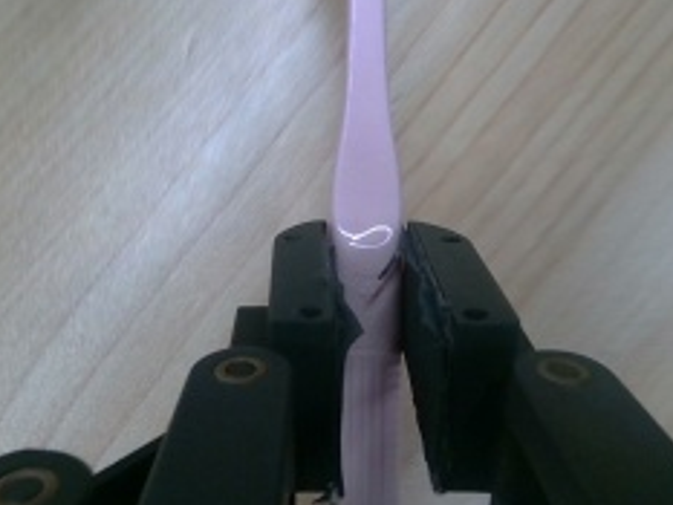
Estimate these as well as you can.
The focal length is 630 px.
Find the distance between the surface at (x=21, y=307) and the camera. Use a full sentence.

In camera coordinates, the surface at (x=21, y=307) has a depth of 5.2 inches.

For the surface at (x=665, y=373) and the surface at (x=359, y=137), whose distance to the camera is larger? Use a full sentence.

From the camera's viewpoint, the farther of the surface at (x=665, y=373) and the surface at (x=359, y=137) is the surface at (x=665, y=373).

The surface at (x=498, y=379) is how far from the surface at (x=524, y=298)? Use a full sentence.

The surface at (x=498, y=379) lies at a distance from the surface at (x=524, y=298) of about 2.4 inches.

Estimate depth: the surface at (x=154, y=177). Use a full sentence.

The surface at (x=154, y=177) has a depth from the camera of 5.3 inches.

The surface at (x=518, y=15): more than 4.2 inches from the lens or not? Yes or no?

yes

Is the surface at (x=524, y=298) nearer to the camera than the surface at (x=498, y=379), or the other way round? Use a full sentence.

From the camera's viewpoint, the closer of the surface at (x=498, y=379) and the surface at (x=524, y=298) is the surface at (x=498, y=379).

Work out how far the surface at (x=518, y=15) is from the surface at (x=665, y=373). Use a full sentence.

The vector from the surface at (x=518, y=15) to the surface at (x=665, y=373) has a length of 3.4 inches.

